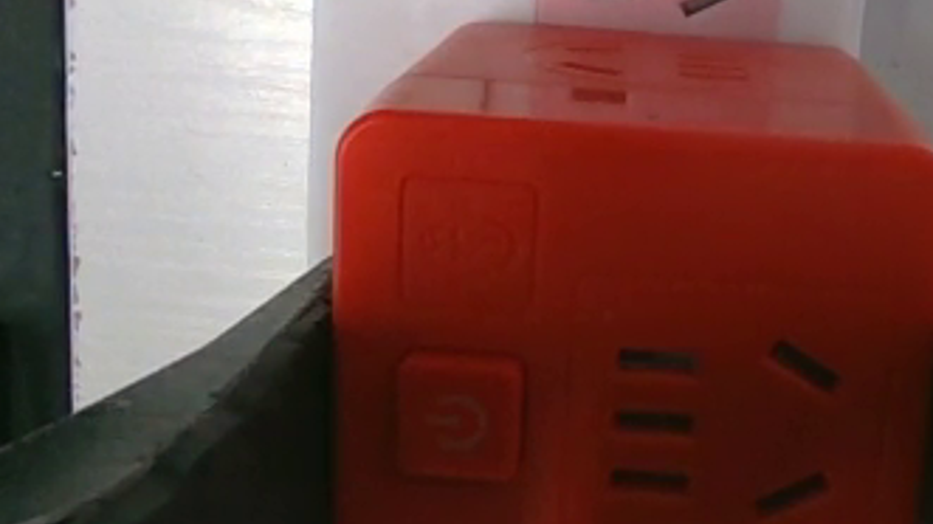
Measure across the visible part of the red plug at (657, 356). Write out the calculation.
True span ~ 5.6 cm
Opposite edges: (336, 337), (932, 374)
Span in the image = sqrt((932 - 336)**2 + (374 - 337)**2) = 597 px
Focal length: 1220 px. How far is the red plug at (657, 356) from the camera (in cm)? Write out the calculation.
Distance from the camera = focal length * true span / span in the image = 1220 * 5.6 / 597 = 11.4 cm
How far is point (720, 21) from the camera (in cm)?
17.0
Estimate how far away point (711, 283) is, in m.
0.113
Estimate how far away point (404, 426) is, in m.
0.115
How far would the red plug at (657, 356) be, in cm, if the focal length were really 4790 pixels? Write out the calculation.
Distance from the camera = focal length * true span / span in the image = 4790 * 5.6 / 597 = 44.9 cm
